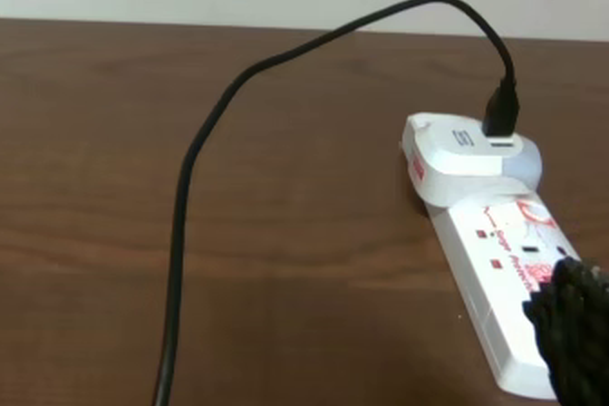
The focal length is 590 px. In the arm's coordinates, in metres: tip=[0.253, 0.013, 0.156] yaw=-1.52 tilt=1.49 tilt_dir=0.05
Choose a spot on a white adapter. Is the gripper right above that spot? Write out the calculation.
White adapter: pixel (475, 173)
Where the gripper would land: below the picture
Error right in the picture ≈ 0.142 m
Error up in the picture ≈ 0.204 m
Picture right, in the arm's axes = (cos(yaw), sin(yaw)) = (cos(-1.52), sin(-1.52)) = (0.051, -0.999)
Picture up, in the arm's axes = (-sin(yaw), cos(yaw)) = (0.999, 0.051)
Move = error right × picture right + error up × picture up = 0.142 × (0.051, -0.999) + 0.204 × (0.999, 0.051) = (0.211, -0.131) m
New position = tip + move = (0.253, 0.013) + (0.211, -0.131) = (0.464, -0.118) m
Distance to move = √(0.211² + (-0.131)²) = 0.248 m
Lined up (within 0.02 m)? 0.248 ≥ 0.02, so no
